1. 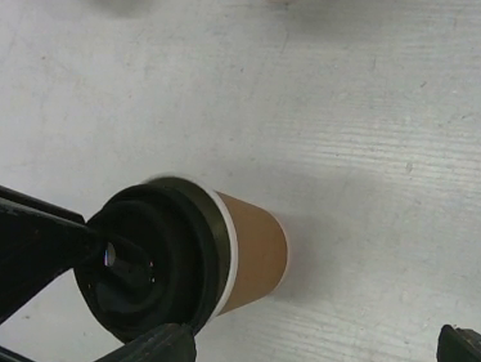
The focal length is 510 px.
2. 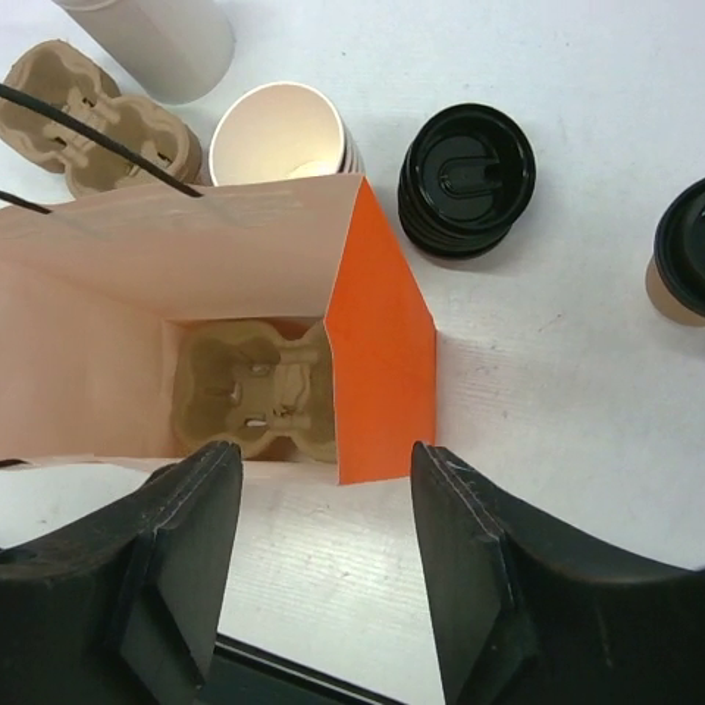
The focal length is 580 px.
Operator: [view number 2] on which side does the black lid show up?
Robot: right
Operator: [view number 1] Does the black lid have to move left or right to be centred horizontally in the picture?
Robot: right
